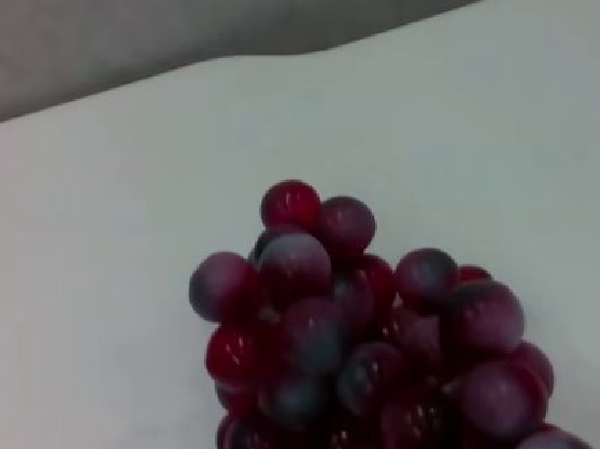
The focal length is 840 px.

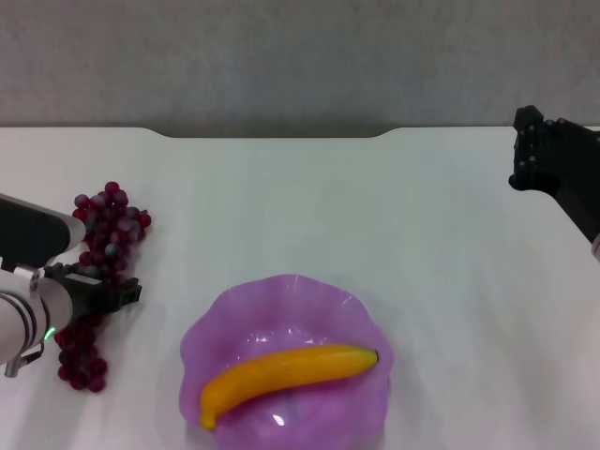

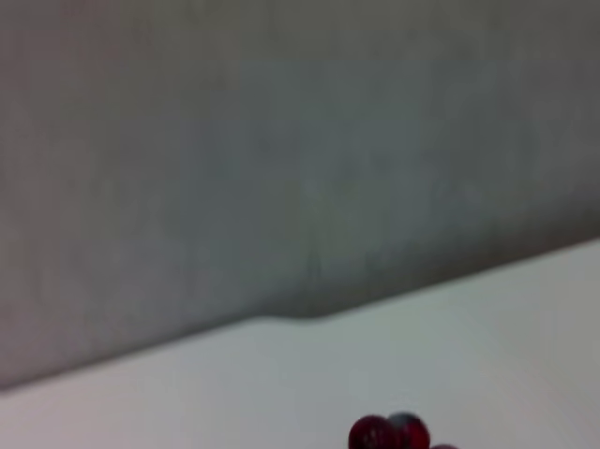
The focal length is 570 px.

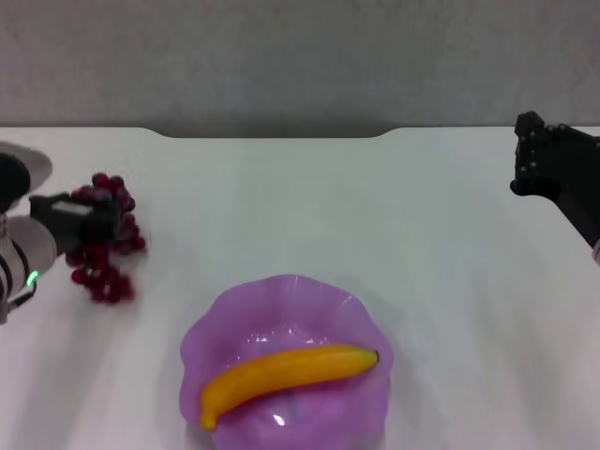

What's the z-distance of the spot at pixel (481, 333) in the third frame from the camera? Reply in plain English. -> Its depth is about 0.396 metres.
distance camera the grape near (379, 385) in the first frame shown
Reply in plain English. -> About 0.188 metres from the camera.
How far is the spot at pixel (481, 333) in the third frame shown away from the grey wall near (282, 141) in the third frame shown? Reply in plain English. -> Approximately 0.192 metres.
